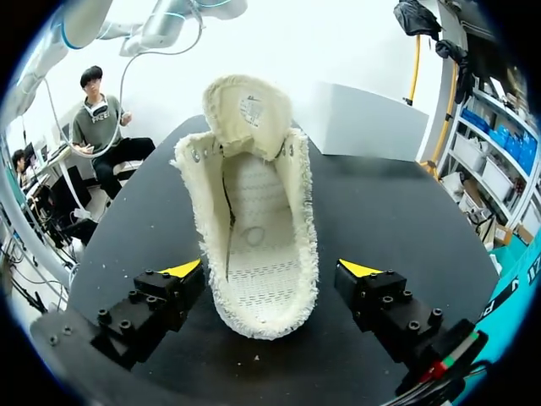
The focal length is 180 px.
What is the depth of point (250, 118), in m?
0.154
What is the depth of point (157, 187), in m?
0.236
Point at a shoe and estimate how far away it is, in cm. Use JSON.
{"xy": [254, 220], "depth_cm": 17.5}
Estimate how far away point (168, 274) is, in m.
0.075
